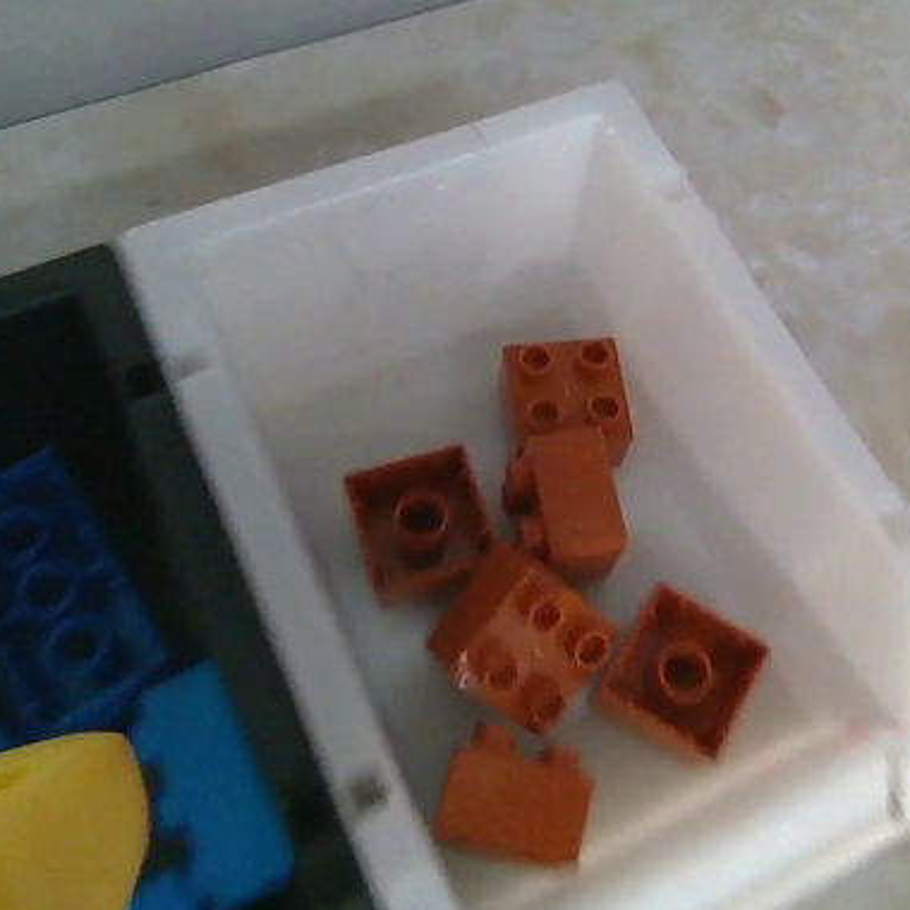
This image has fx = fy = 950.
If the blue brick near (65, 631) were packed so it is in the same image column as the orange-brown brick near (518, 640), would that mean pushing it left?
no
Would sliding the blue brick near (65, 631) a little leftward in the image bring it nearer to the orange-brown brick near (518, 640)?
no
